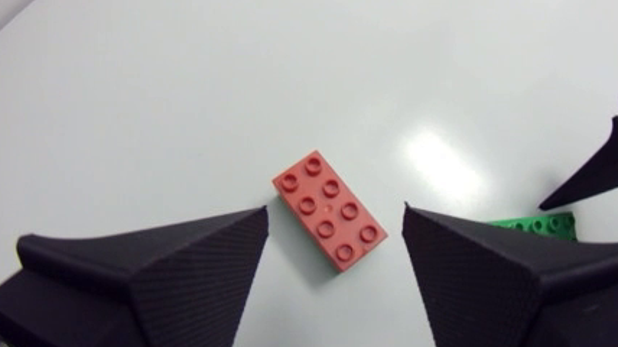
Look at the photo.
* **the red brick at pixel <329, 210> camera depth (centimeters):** 17
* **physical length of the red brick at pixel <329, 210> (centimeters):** 6
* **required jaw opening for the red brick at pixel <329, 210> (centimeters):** 3
